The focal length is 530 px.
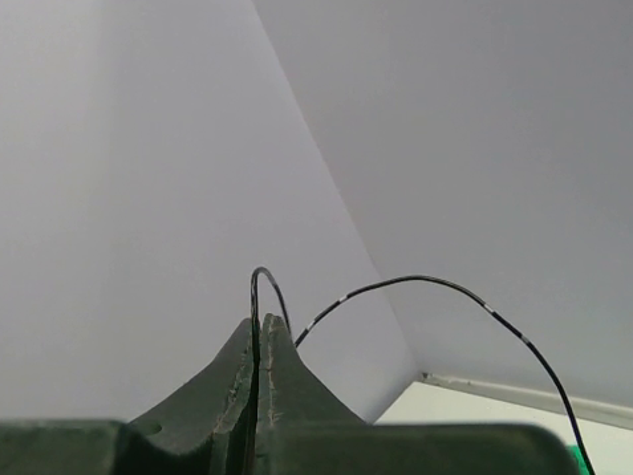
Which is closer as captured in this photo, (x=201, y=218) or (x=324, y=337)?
(x=201, y=218)

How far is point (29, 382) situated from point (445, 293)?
0.67 m

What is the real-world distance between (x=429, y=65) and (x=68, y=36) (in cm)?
48.9

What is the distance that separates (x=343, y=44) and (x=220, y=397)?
0.79 metres

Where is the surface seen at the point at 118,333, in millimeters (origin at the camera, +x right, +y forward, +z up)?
(-280, 720, -136)

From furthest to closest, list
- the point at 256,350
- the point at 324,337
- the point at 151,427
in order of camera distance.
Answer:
the point at 324,337, the point at 256,350, the point at 151,427

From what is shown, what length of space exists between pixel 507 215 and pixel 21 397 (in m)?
0.71

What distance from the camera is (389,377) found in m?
1.05

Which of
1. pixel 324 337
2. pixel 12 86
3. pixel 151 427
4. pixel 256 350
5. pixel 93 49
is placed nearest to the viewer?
pixel 151 427

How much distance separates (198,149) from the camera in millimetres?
809

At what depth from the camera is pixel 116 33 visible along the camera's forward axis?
0.73m

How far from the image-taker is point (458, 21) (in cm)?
67.0

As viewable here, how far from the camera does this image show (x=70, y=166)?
27.17 inches

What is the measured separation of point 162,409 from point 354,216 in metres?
0.92

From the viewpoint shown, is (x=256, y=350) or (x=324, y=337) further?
(x=324, y=337)

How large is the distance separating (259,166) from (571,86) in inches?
18.30

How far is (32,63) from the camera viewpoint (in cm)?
66.5

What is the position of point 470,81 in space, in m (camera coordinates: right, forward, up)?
(0.198, 0.701, 0.201)

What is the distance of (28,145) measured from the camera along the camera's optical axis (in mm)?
657

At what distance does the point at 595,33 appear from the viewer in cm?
57.5

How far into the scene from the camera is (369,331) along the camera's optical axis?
1.02 m

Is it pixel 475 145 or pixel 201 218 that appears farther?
pixel 201 218

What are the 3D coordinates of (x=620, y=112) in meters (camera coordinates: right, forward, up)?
(0.333, 0.601, 0.137)
